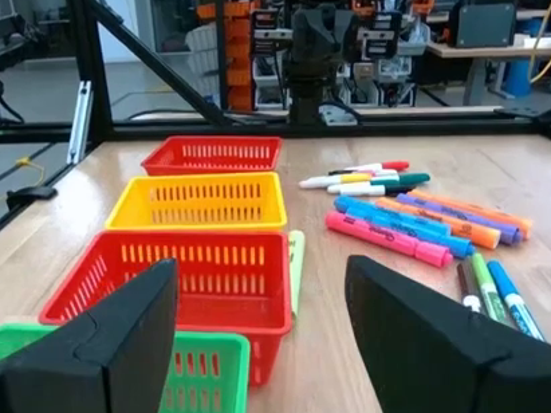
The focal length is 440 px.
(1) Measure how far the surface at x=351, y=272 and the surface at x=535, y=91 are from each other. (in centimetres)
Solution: About 479.5 centimetres apart.
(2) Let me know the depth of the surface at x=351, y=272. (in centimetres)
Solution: The camera is 10.6 centimetres from the surface at x=351, y=272.
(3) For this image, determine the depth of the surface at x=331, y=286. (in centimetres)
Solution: Its depth is about 37.3 centimetres.
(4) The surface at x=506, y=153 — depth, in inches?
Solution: The depth is 25.8 inches.
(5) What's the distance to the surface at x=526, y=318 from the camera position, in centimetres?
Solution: About 32.9 centimetres.
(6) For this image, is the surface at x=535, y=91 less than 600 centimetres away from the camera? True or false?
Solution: True.
